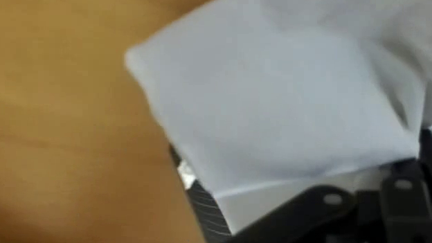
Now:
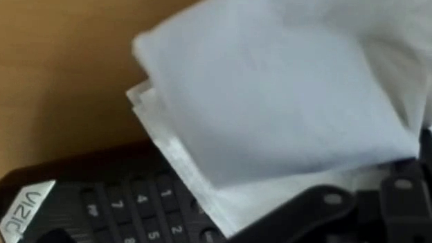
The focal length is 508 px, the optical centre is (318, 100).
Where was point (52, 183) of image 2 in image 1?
moved
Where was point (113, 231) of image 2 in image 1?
moved
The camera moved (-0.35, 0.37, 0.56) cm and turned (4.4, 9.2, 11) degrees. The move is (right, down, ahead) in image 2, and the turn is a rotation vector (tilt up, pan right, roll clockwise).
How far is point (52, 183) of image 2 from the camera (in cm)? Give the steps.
Same point in image 1: it moved, so can't triangulate
Depth ≈ 16.2 cm
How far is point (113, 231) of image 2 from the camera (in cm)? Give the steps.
Same point in image 1: it moved, so can't triangulate
Depth ≈ 16.9 cm
